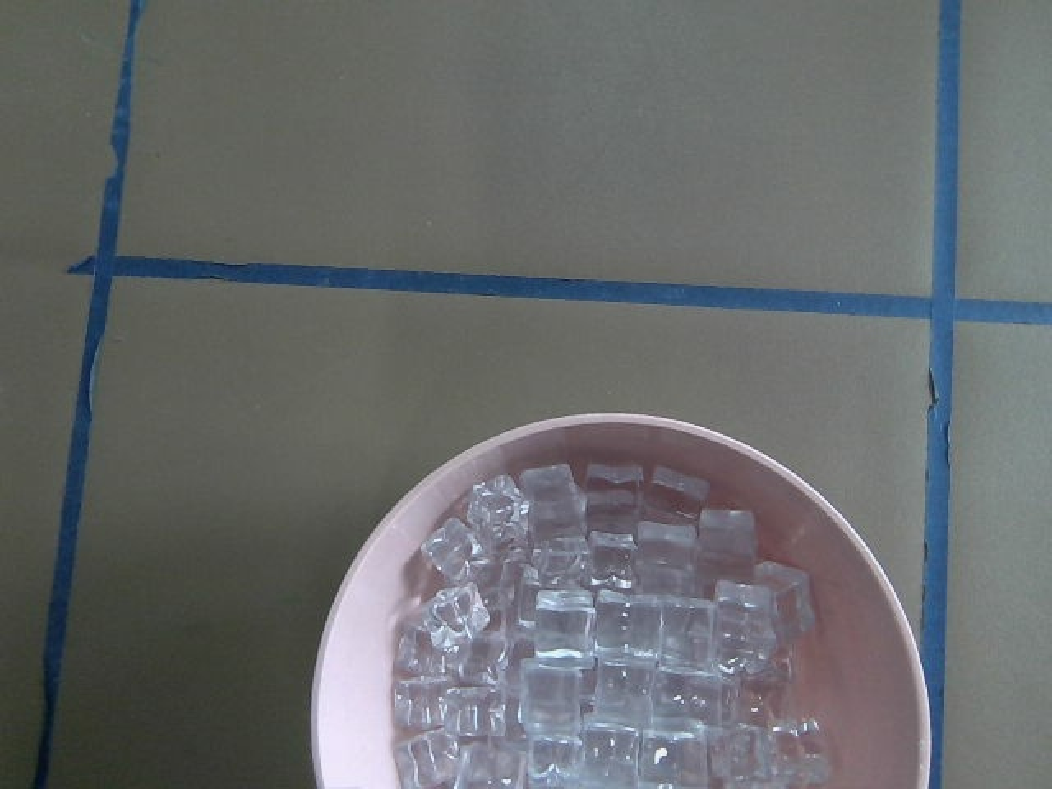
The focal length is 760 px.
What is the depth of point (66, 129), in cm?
39.0
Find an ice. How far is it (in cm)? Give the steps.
Pixel: (564, 636)
Opposite edges: (564, 590), (564, 659)
Span in pixels = 659 - 590 = 69 px
Physical span ≈ 2.6 cm
Distance = focal length × physical span / span in pixels = 760 × 2.6 / 69 = 28.6 cm
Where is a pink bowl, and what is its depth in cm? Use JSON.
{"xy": [860, 681], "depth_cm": 27.5}
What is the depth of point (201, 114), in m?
0.385
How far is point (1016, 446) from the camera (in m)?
0.341
